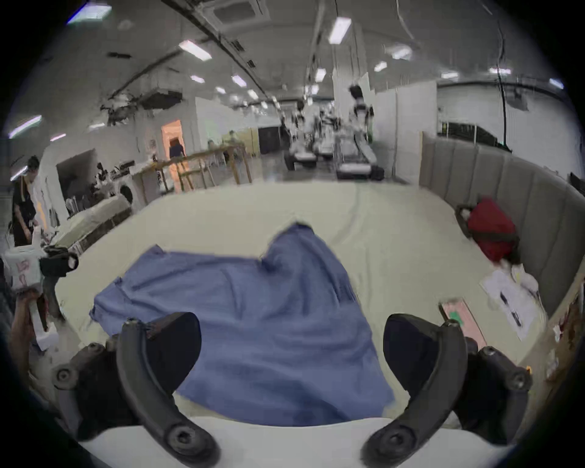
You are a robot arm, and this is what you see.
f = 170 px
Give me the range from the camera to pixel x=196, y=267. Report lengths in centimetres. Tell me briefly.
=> From the viewpoint of this photo, pixel x=196, y=267 is 39.5 cm away.
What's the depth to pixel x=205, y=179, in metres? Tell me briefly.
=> Seen from the camera, pixel x=205, y=179 lies at a depth of 2.868 m.
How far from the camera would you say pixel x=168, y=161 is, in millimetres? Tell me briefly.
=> Looking through the camera, pixel x=168, y=161 is about 1653 mm away.
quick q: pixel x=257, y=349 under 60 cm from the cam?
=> Yes.
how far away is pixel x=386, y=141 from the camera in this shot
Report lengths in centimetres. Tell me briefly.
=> Along the camera's viewing axis, pixel x=386, y=141 is 280.1 cm out.
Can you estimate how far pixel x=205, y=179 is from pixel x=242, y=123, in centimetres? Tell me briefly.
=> The straight-line distance between pixel x=242, y=123 and pixel x=205, y=179 is 560.0 cm.
